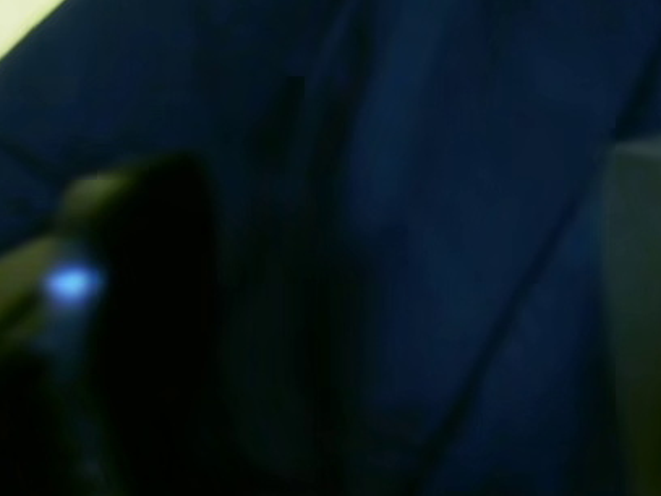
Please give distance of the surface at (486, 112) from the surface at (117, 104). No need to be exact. Taking depth into account, the surface at (486, 112) and the surface at (117, 104) are 8 centimetres apart.
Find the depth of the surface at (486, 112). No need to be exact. From where the picture was taken, the surface at (486, 112) is about 20 centimetres away.
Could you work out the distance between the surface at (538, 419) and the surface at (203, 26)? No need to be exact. A straight line from the surface at (538, 419) to the surface at (203, 26) would be 11 centimetres long.
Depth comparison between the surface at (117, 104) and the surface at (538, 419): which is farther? Of the pair the surface at (117, 104) and the surface at (538, 419), the one farther out is the surface at (538, 419).
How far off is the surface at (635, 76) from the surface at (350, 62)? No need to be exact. In the real scene, the surface at (350, 62) and the surface at (635, 76) are separated by 8 centimetres, point to point.
